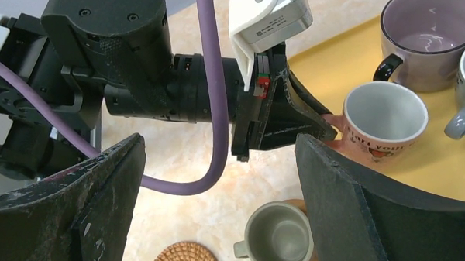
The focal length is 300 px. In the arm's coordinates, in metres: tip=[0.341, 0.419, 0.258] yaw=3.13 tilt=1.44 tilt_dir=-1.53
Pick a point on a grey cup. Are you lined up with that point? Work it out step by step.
Grey cup: at (464, 121)
Spot straight below the gripper: (292, 210)
Gap right in the picture ≈ 0.159 m
Gap up in the picture ≈ 0.058 m
Picture right, in the arm's axes = (cos(yaw), sin(yaw)) = (cos(3.13), sin(3.13)) = (-1.000, 0.012)
Picture up, in the arm's axes = (-sin(yaw), cos(yaw)) = (-0.012, -1.000)
Move = gap right * picture right + gap up * picture up = 0.159 * (-1.000, 0.012) + 0.058 * (-0.012, -1.000) = (-0.160, -0.056) m
Target = tip + move = (0.341, 0.419) + (-0.160, -0.056) = (0.181, 0.363) m
Length of the move = sqrt((-0.160)^2 + (-0.056)^2) = 0.170 m
Lined up (within 0.02 m)? 0.170 >= 0.02, so no
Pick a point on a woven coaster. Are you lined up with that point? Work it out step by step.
Woven coaster: at (185, 260)
Spot straight below the gripper: (292, 210)
Gap right in the picture ≈ -0.145 m
Gap up in the picture ≈ -0.037 m
Picture right, in the arm's axes = (cos(yaw), sin(yaw)) = (cos(3.13), sin(3.13)) = (-1.000, 0.012)
Picture up, in the arm's axes = (-sin(yaw), cos(yaw)) = (-0.012, -1.000)
Move = gap right * picture right + gap up * picture up = -0.145 * (-1.000, 0.012) + (-0.037) * (-0.012, -1.000) = (0.145, 0.035) m
Target = tip + move = (0.341, 0.419) + (0.145, 0.035) = (0.486, 0.454) m
Length of the move = sqrt(0.145^2 + 0.035^2) = 0.149 m
Lined up (within 0.02 m)? 0.149 >= 0.02, so no
